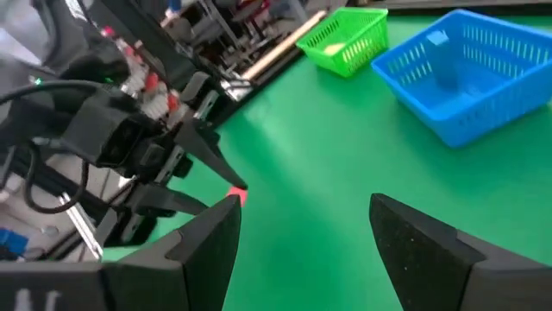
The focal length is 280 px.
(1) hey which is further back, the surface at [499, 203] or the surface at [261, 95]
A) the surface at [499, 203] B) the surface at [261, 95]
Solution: B) the surface at [261, 95]
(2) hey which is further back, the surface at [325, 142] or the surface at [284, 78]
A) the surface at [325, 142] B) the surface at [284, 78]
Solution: B) the surface at [284, 78]
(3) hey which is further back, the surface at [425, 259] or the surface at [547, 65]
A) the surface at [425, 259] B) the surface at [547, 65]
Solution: B) the surface at [547, 65]
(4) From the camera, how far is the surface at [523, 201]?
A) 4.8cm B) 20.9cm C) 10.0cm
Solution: B) 20.9cm
